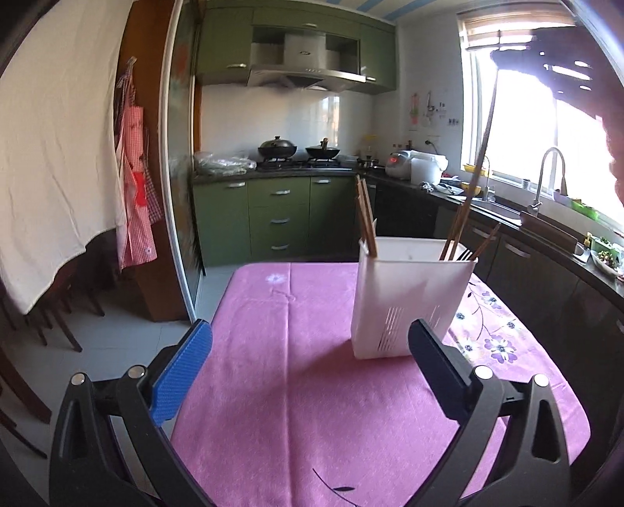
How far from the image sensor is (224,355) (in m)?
0.303

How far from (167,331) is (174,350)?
1.472 metres

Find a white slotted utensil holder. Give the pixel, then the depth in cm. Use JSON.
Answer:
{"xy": [410, 296], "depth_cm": 25.2}

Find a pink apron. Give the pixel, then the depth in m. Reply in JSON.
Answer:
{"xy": [137, 195], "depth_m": 0.869}

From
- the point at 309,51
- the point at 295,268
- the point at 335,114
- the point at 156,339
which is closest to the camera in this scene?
the point at 295,268

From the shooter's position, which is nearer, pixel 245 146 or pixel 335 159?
pixel 245 146

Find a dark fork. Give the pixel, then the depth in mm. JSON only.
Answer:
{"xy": [466, 254], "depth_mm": 257}

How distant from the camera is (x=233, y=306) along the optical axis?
0.404m

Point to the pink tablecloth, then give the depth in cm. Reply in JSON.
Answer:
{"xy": [296, 390], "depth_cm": 26.0}

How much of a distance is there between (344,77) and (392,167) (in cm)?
87.2

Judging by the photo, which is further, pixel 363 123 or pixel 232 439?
pixel 363 123

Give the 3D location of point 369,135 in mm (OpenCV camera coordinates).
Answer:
(623, -1249, 2229)

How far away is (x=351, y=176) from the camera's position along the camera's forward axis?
1830 mm

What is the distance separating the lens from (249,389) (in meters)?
0.256

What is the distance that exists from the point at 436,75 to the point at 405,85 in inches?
15.44

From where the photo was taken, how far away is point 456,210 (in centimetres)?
96.7

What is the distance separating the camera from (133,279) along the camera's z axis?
5.240ft

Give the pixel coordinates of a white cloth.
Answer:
(54, 155)

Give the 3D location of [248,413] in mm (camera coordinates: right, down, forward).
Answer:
(-70, 180, 225)

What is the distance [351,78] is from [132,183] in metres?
1.742

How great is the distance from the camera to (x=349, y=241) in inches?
82.33

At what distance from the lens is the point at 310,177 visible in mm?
1746
